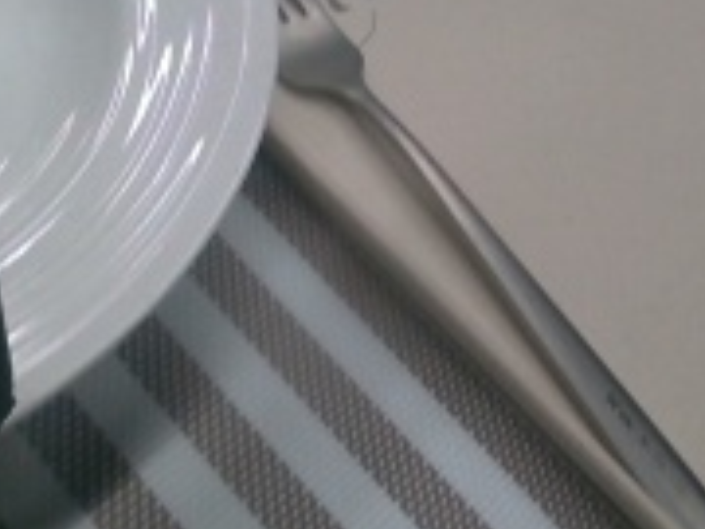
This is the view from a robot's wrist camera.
Weighing the spot at pixel x=154, y=346 against the silver fork at x=483, y=260 for camera distance, the nearer is the spot at pixel x=154, y=346.
The straight-line distance between the spot at pixel x=197, y=523 and the silver fork at x=483, y=260 is 3.4 inches.
Between the spot at pixel x=573, y=205 and the spot at pixel x=197, y=523, the more distant from the lens is the spot at pixel x=573, y=205.
The distance from the camera to the spot at pixel x=13, y=197 is 6.6 inches.
Measured in 3D, the distance from the spot at pixel x=154, y=346 to the spot at pixel x=424, y=64 is 4.2 inches.
